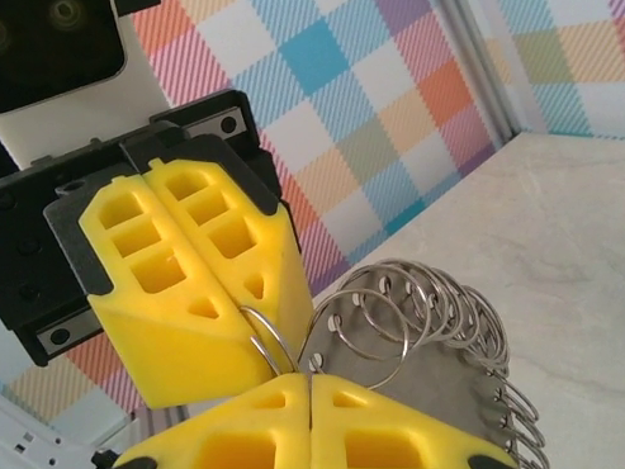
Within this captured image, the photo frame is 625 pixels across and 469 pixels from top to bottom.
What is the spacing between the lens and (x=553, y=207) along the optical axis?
2.139 ft

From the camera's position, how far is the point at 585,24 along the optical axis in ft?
2.11

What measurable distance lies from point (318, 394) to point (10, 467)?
44.5 centimetres

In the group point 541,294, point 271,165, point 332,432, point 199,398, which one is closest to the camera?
point 332,432

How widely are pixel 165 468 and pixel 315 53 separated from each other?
29.83 inches

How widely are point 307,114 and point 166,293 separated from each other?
697mm

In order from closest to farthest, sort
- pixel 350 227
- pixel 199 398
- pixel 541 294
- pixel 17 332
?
pixel 199 398 → pixel 17 332 → pixel 541 294 → pixel 350 227

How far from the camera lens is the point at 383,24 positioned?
784 millimetres

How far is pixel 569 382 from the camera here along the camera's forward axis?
0.45m

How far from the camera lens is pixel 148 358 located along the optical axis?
108 mm

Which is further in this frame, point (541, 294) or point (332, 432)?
point (541, 294)

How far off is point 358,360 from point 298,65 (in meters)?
0.69

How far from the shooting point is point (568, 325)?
0.49 metres

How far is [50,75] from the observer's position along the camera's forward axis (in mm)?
126

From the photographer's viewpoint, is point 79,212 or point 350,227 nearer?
point 79,212

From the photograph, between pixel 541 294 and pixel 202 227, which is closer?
pixel 202 227

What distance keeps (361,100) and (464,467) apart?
78.2 centimetres

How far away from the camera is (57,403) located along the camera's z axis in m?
0.75

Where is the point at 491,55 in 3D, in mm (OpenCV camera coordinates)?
(301, -302, 829)

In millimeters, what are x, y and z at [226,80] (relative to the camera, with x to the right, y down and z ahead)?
(-126, -225, 717)

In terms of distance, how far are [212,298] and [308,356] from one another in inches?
1.08

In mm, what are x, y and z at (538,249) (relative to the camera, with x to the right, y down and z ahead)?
(272, 17, 604)

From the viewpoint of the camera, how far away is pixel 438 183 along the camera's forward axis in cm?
89.6
